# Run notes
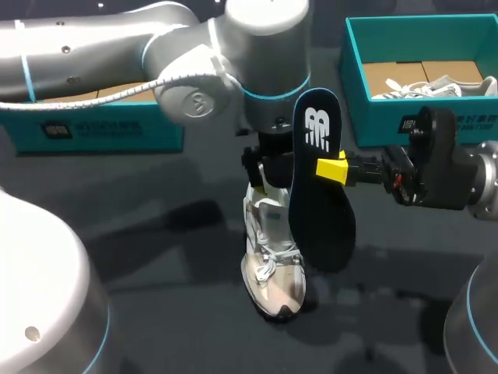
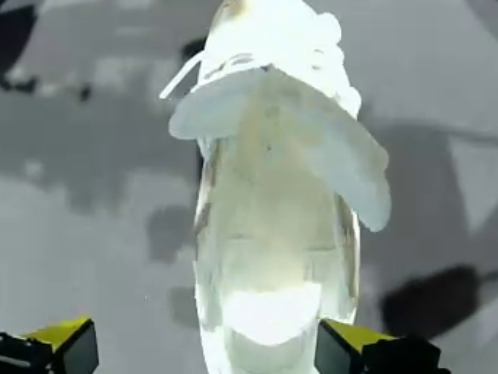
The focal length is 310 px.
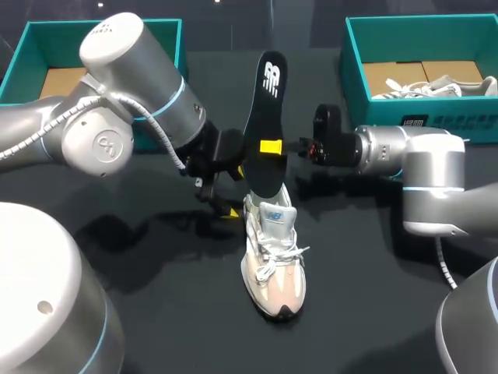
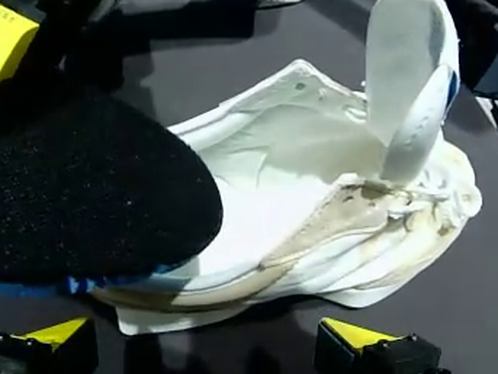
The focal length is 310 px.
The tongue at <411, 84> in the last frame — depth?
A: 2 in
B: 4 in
B: 4 in
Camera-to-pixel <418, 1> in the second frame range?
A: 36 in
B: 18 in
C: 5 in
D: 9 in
D: 9 in
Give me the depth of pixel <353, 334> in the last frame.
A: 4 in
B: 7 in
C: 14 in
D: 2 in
A: 4 in
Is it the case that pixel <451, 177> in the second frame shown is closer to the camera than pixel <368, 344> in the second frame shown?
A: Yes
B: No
B: No
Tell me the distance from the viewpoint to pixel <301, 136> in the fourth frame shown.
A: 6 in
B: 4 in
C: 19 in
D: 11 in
A: 6 in
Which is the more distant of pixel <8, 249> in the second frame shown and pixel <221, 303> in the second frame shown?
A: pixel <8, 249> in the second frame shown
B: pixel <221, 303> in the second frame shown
A: pixel <8, 249> in the second frame shown
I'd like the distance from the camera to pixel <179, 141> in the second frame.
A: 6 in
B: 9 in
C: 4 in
B: 9 in
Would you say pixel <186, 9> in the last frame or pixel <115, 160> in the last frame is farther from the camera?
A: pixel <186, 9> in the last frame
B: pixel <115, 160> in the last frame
A: pixel <186, 9> in the last frame
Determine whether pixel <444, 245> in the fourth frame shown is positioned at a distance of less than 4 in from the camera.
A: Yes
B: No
B: No
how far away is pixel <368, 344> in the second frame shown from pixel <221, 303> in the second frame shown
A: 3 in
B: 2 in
A: 3 in
